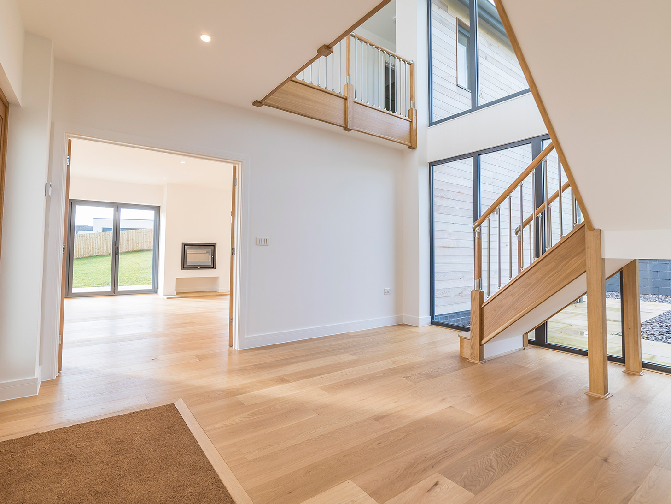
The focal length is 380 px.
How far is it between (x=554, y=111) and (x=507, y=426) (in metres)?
1.85

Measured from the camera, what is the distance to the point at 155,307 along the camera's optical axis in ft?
21.6

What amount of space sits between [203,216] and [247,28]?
22.0 feet

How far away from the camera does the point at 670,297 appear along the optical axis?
3.29 meters

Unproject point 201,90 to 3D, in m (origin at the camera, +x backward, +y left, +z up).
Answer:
(-3.44, 1.27, 1.52)

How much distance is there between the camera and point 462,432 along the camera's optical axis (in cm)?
218

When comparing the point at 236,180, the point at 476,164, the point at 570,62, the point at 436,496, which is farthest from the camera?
the point at 476,164

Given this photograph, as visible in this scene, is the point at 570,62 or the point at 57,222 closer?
the point at 570,62

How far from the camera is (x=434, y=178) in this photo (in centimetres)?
518

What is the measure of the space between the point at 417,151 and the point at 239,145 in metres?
2.50

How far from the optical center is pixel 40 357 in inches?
109

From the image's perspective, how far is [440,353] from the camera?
377cm

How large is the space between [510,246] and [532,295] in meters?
0.86

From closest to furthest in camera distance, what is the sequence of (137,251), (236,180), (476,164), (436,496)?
(436,496) → (236,180) → (476,164) → (137,251)

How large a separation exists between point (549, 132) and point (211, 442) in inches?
102

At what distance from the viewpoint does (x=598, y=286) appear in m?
2.74

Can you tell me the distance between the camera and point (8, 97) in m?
2.34

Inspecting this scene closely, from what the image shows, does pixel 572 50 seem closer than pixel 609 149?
Yes

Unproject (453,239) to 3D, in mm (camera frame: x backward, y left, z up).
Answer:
(-5003, -1542, 180)

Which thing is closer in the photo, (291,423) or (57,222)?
(291,423)

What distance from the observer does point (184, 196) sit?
8400 mm

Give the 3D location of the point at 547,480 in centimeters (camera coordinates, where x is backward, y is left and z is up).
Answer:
(-173, -93, -100)

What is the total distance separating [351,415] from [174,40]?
2863mm
